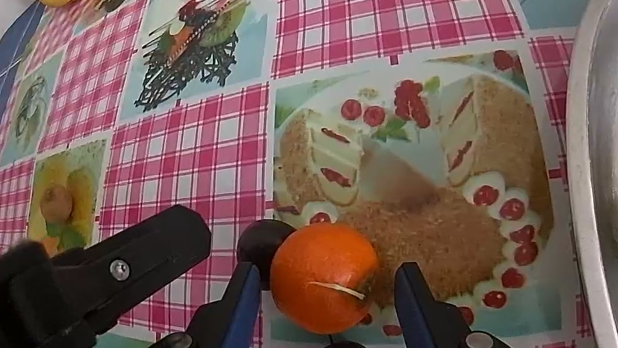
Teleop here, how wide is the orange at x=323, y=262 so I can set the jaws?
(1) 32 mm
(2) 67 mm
1

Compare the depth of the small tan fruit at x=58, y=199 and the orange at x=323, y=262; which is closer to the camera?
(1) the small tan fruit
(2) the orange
2

